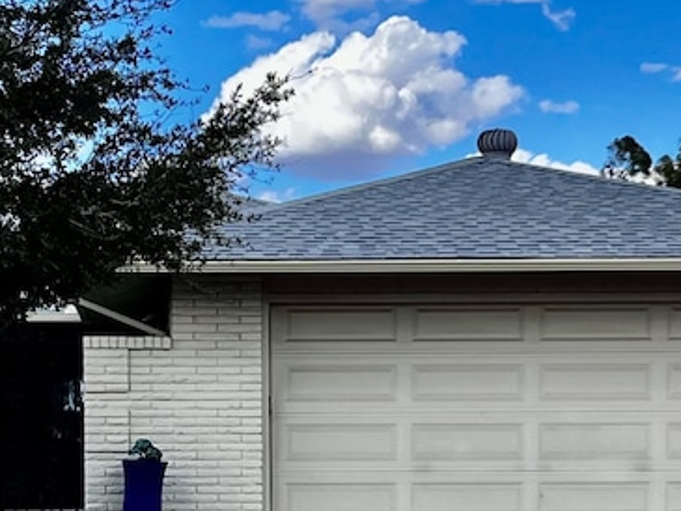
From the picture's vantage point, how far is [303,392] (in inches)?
571

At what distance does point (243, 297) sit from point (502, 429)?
8.61ft

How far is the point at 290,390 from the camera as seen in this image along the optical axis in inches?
570

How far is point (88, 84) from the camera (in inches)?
406

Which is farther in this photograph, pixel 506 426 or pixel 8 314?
pixel 506 426

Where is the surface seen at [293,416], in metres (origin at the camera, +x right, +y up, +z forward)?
(-0.42, -1.44, 14.48)

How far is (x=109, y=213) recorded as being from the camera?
1026cm

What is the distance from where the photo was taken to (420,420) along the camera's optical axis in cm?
1462

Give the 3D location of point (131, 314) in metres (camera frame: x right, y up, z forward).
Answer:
(-2.56, -0.72, 19.77)

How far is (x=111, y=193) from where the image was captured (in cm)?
1038

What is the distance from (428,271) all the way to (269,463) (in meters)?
2.24

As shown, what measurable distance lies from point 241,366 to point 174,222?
12.7 feet

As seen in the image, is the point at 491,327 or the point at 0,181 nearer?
the point at 0,181

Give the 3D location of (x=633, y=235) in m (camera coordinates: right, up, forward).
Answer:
(2.54, 0.17, 14.65)

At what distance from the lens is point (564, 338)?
48.5 feet

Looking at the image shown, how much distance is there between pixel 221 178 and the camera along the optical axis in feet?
35.3

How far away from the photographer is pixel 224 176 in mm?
10824

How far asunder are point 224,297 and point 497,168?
406cm

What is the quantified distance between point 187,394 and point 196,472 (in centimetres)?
69

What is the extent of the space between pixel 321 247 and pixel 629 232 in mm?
2796

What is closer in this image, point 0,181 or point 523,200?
point 0,181
